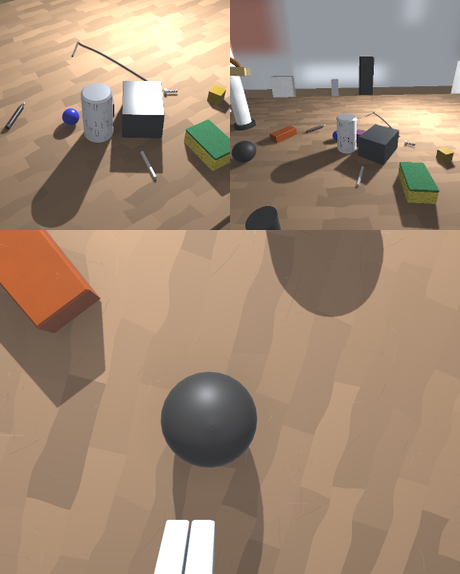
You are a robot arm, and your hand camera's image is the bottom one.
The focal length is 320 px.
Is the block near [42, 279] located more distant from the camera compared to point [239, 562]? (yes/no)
no
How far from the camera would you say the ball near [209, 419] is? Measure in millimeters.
195mm
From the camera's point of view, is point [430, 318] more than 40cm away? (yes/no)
no
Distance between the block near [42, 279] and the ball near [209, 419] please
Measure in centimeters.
14.2cm
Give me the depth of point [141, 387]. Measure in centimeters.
25.3cm
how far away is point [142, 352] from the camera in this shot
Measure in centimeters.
25.1cm
